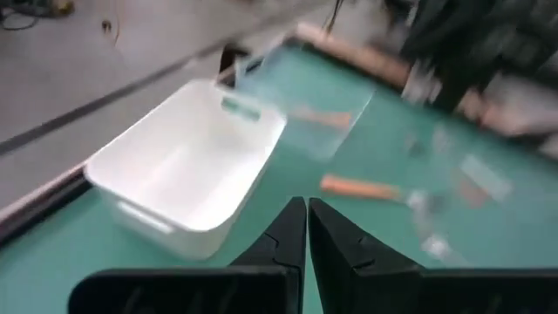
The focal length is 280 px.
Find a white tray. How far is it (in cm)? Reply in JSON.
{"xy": [175, 173], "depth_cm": 34.5}
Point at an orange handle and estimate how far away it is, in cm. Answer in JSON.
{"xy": [337, 186], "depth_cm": 38.3}
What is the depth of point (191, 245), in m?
0.252
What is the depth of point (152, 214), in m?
0.227
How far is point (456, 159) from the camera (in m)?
0.502
